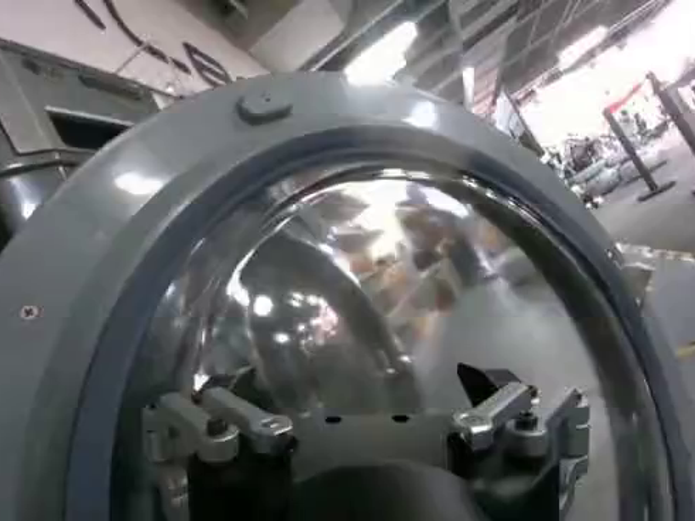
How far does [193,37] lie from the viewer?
3585mm

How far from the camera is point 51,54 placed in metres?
0.43

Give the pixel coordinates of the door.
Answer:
[70,254]

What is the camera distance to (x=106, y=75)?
19.86 inches

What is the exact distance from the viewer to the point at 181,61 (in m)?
3.05

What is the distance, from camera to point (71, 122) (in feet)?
1.39

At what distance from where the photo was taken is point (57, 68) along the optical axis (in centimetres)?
43.6

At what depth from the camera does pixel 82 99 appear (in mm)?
449

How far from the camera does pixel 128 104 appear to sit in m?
0.52

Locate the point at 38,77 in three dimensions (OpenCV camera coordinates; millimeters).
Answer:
(-278, -165, 410)
